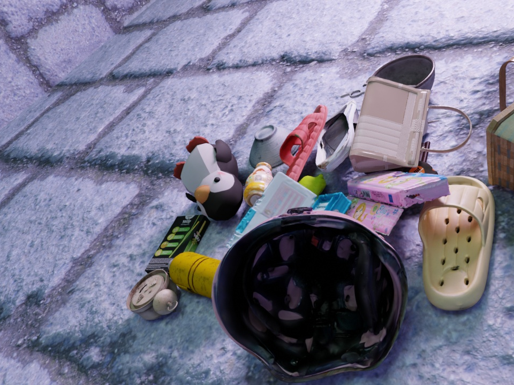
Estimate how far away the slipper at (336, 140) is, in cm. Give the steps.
Opposite edges: (351, 99), (328, 172)
Real size across the line of sight ≈ 15.7 cm
Size in the image = √((351 - 328)² + (172 - 99)²) = 77 px
Focal length ≈ 490 px
Distance from the camera = focal length × real size / size in the image = 490 × 15.7 / 77 = 99.9 cm
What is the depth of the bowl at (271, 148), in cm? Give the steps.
Opposite edges: (264, 126), (255, 167)
Real size across the line of sight ≈ 10.0 cm
Size in the image = √((264 - 255)² + (167 - 126)²) = 42 px
Distance from the camera = focal length × real size / size in the image = 490 × 10.0 / 42 = 116.7 cm
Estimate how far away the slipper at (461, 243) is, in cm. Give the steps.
Opposite edges: (456, 176), (456, 310)
Real size across the line of sight ≈ 20.2 cm
Size in the image = 310 - 176 = 134 px
Distance from the camera = focal length × real size / size in the image = 490 × 20.2 / 134 = 73.9 cm
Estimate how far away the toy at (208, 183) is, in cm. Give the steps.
Opposite edges: (217, 139), (216, 220)
Real size across the line of sight ≈ 17.6 cm
Size in the image = √((217 - 216)² + (220 - 139)²) = 81 px
Distance from the camera = focal length × real size / size in the image = 490 × 17.6 / 81 = 106.5 cm
